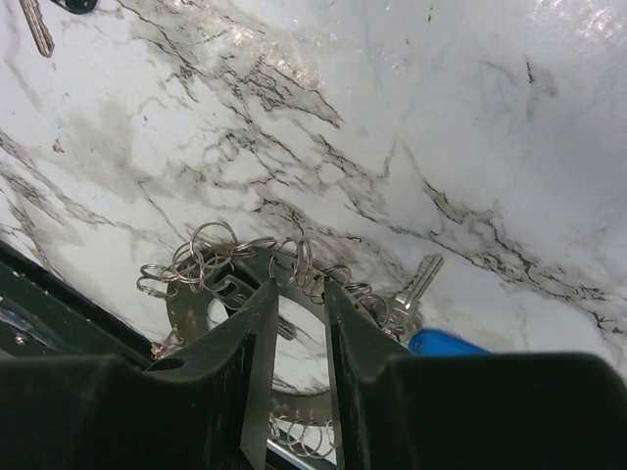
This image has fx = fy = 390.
### How far off is the surface at (88, 298) from whoever took this picture? Give it in mm.
264 millimetres

### What's the camera's distance to the surface at (612, 205)? Give it in mm.
131 millimetres

### What's the z-distance of the surface at (299, 60) from the camera? Give it in mm.
139 millimetres

### How far is the surface at (58, 120) from where the picture was taken? Give it in mm.
190 millimetres

### Between the surface at (580, 314) and the surface at (169, 201), which is further from where the shot was taken?
The surface at (169, 201)

### dist the surface at (169, 201) to the surface at (58, 120)? Give it in mm.
68 millimetres

### please estimate depth for the surface at (46, 139)
Give it in mm.
199 millimetres

### Give an estimate of the distance between the surface at (88, 298) and the surface at (46, 139). Give it in mm.
115 millimetres

